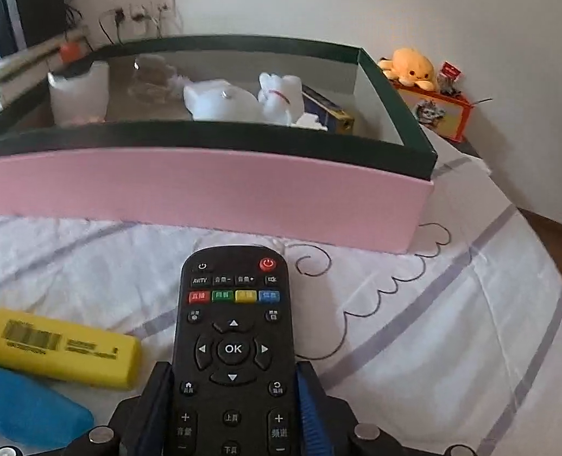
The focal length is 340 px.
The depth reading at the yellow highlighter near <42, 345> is 10 cm.
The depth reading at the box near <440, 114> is 102 cm.
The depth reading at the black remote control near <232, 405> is 9 cm.
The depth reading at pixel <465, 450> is 6 cm.
